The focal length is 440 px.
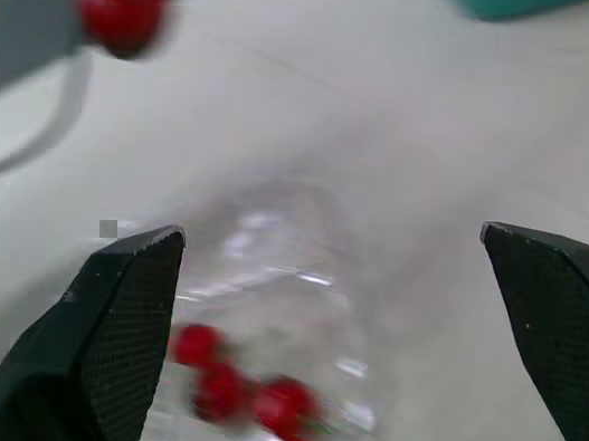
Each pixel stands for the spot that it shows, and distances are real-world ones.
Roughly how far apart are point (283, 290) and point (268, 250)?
35 mm

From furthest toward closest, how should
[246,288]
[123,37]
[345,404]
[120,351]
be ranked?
[246,288] → [345,404] → [123,37] → [120,351]

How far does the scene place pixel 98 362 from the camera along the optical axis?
6.1cm

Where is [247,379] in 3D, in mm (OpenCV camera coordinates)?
(-27, 90, 251)

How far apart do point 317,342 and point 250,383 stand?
44 millimetres

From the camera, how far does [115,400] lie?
0.065 metres

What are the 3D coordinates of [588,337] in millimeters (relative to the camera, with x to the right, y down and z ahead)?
(45, 18, 67)

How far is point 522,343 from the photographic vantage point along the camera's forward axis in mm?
86

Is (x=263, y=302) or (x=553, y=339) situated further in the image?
(x=263, y=302)

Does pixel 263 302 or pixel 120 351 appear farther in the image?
pixel 263 302

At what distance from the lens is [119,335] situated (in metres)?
0.066

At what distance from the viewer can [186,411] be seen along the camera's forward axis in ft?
0.817

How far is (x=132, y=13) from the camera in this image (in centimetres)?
14.2

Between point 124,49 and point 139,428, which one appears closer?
point 139,428

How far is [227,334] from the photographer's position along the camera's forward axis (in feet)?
0.902

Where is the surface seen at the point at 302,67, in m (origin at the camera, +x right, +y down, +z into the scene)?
(0.008, -0.167, 0.467)

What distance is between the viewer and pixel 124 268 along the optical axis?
7.1 cm

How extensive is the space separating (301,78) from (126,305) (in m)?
0.419

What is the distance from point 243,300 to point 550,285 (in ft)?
0.753

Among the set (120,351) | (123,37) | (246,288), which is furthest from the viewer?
(246,288)

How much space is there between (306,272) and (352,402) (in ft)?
0.286

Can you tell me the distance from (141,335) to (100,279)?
12 millimetres

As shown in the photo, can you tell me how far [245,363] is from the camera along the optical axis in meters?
0.259
